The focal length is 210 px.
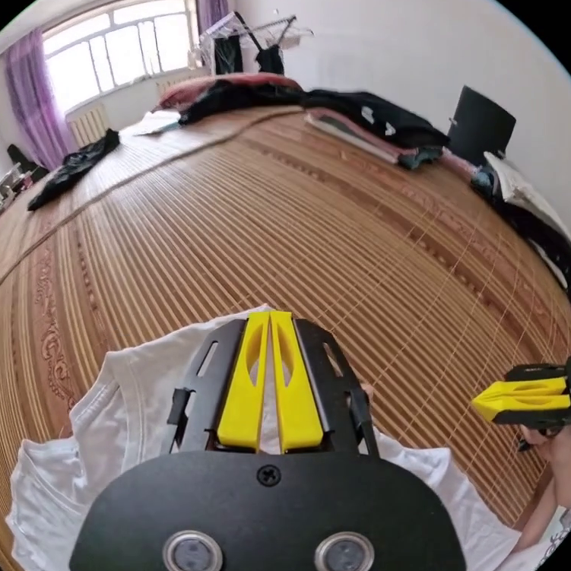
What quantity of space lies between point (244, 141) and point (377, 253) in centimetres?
40.4

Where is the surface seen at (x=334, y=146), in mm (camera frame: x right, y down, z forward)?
(109, -304, 412)

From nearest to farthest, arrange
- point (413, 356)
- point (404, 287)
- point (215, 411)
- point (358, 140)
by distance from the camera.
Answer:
point (215, 411) → point (413, 356) → point (404, 287) → point (358, 140)

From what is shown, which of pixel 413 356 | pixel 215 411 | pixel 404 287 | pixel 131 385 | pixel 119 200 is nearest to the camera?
pixel 215 411

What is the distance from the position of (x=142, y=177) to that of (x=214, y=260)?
31.7cm

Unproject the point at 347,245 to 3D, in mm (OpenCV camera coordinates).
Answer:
(83, -55, 279)

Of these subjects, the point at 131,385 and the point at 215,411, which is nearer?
the point at 215,411

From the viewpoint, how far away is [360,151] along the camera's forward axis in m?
0.409

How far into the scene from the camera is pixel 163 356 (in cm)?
17.0

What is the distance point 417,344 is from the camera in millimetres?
205

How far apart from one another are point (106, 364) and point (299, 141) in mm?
525

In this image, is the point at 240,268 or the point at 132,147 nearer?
the point at 240,268

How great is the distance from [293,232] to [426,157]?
18.50 inches

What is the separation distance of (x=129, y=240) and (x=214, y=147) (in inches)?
12.36

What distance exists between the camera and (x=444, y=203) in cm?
33.6

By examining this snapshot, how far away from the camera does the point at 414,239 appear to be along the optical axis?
0.968 ft

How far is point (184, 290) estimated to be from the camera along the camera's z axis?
0.223m

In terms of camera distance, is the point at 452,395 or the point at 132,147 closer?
the point at 452,395

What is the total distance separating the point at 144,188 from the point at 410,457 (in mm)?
551

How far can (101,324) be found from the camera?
0.188 m

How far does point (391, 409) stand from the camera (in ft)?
0.549

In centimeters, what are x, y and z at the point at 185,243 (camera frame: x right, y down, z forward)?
(-13.1, -5.8, 26.1)

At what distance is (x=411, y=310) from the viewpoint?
22.9cm
